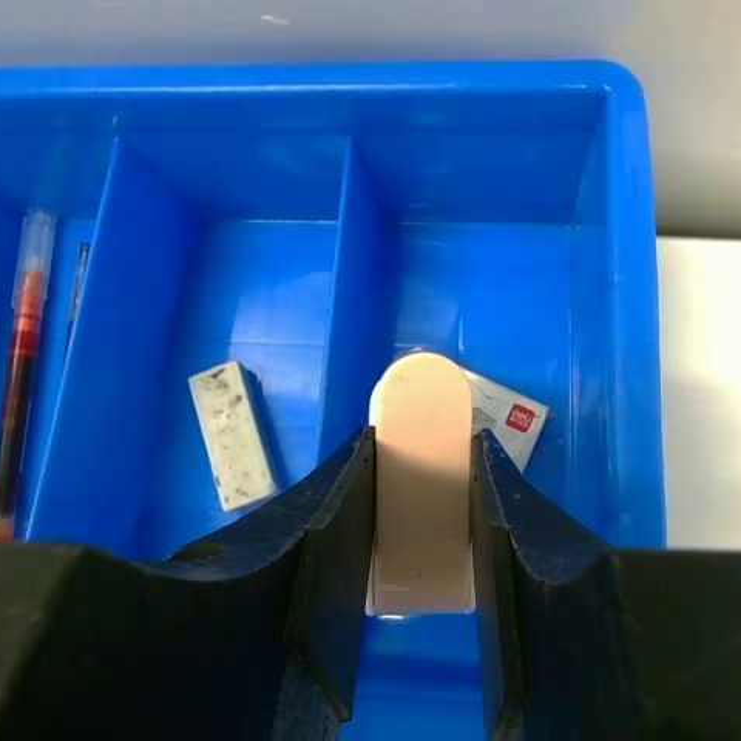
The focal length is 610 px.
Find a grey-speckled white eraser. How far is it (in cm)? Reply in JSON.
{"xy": [233, 436], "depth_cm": 22.4}
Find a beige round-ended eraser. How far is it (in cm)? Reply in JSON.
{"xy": [423, 417], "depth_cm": 13.1}
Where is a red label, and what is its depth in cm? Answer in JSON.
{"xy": [511, 422], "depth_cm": 21.4}
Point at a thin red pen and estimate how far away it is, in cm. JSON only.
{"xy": [17, 386], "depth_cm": 24.0}
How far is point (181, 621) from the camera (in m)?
0.047
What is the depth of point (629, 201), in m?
0.167
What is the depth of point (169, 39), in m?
0.192
